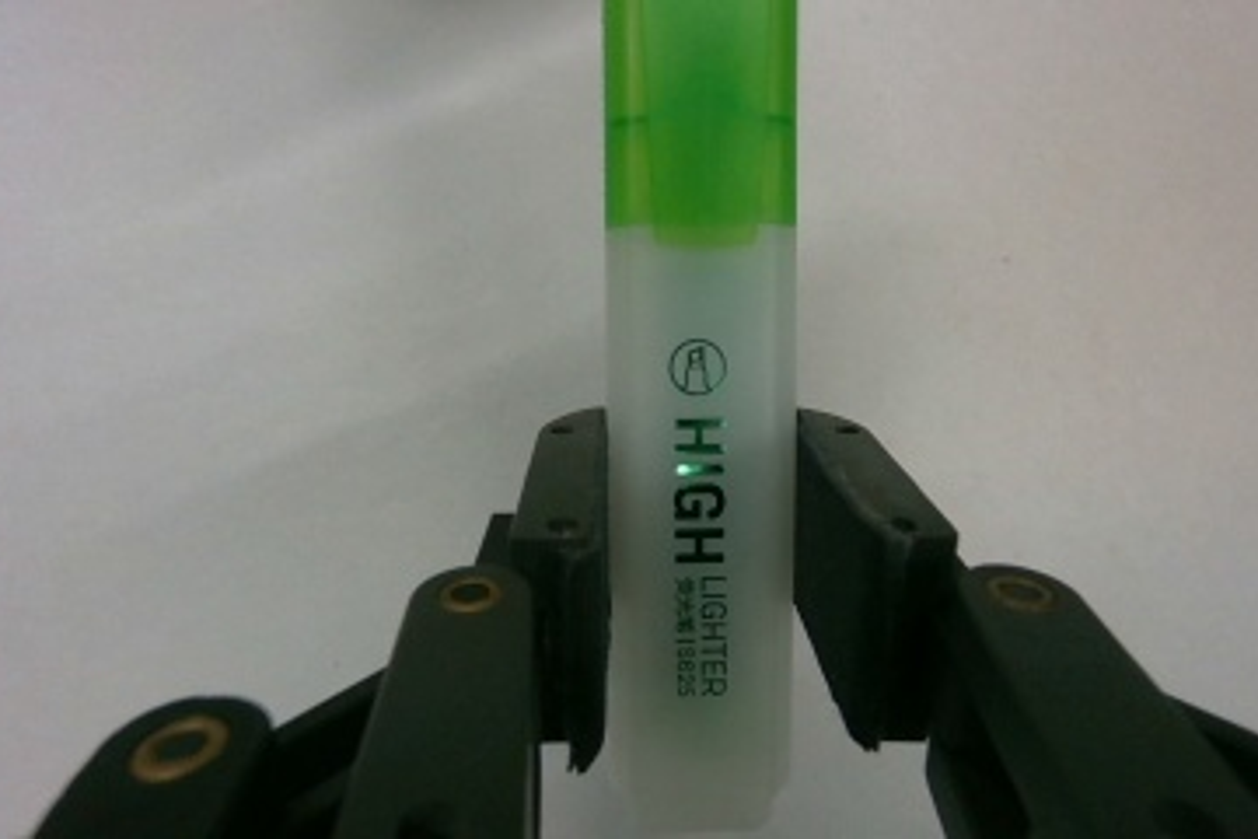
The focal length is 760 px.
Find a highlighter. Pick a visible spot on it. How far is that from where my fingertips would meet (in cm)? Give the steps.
Where the fingertips would meet: pixel (700, 470), depth ≈ 11.4 cm
Highlighter: pixel (700, 54), depth ≈ 8.2 cm
Forward = object depth - fingertip depth = 8.2 - 11.4 = -3.2 cm
Right of the fingertips ≈ -0.3 cm
Down from the fingertips ≈ -4.7 cm
Straight-line distance = √(forward² + right² + down²) = √((-3.2)² + (-0.3)² + (-4.7)²) = 5.7 cm
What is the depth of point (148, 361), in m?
0.15
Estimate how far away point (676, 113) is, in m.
0.08
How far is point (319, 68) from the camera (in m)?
0.17
